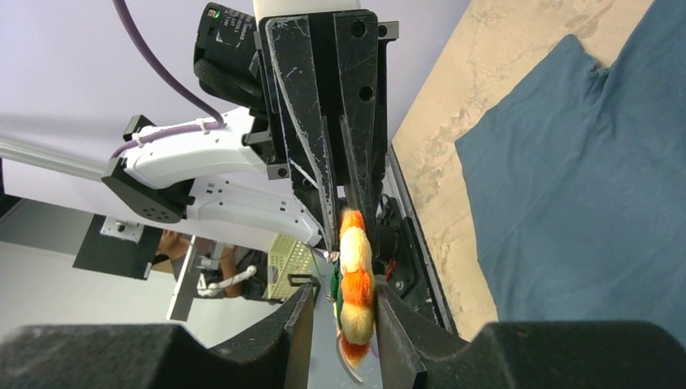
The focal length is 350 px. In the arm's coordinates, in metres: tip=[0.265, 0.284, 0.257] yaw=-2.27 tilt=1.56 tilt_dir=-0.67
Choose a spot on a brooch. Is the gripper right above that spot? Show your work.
Brooch: at (356, 284)
Where the gripper would land: right of the image
Error right in the image ≈ 0.014 m (as if seen from straight overhead; perspective puts the point's pixel left of the landing spot)
Error up in the image ≈ -0.008 m
Image right, in the arm's axes = (cos(yaw), sin(yaw)) = (cos(-2.27), sin(-2.27)) = (-0.644, -0.765)
Image up, in the arm's axes = (-sin(yaw), cos(yaw)) = (0.765, -0.644)
Move = error right × image right + error up × image up = 0.014 × (-0.644, -0.765) + (-0.008) × (0.765, -0.644) = (-0.015, -0.006) m
Goal = tip + move = (0.265, 0.284) + (-0.015, -0.006) = (0.250, 0.278) m
Distance to move = √((-0.015)² + (-0.006)²) = 0.016 m
Lined up (within 0.02 m)? 0.016 < 0.02, so yes
